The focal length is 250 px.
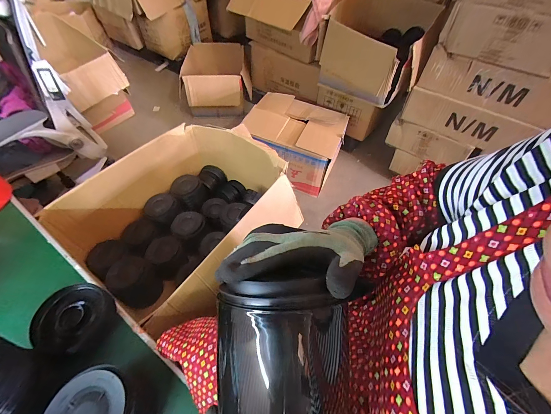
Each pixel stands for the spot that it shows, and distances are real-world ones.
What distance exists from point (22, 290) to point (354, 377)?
0.709m

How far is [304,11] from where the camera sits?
1572 millimetres

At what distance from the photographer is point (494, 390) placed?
187 mm

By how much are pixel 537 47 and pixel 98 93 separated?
2471 mm

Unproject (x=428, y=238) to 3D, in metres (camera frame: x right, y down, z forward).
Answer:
(0.181, 0.038, 0.298)

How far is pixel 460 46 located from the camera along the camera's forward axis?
1133mm

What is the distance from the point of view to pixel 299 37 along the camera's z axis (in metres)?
1.741

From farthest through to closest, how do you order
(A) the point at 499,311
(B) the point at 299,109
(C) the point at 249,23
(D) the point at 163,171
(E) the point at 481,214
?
(C) the point at 249,23, (B) the point at 299,109, (D) the point at 163,171, (E) the point at 481,214, (A) the point at 499,311

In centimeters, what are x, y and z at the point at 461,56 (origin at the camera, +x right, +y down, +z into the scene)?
(84.7, -68.4, 114.7)

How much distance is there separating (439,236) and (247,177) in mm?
875

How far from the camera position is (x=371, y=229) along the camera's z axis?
318mm

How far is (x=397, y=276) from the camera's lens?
0.304 metres

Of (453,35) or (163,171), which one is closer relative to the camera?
(163,171)

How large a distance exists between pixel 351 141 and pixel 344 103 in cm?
27.3

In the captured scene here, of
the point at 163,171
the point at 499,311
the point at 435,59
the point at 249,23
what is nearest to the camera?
the point at 499,311

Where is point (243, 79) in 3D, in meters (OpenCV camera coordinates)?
(-0.262, -1.051, 2.070)

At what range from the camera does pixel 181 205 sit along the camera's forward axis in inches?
41.08

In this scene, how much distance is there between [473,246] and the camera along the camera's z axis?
24.1 centimetres

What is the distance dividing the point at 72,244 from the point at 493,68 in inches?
70.22

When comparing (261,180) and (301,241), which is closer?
(301,241)

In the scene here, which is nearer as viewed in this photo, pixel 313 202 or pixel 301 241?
pixel 301 241

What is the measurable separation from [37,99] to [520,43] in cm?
194.8

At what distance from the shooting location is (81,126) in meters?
1.382
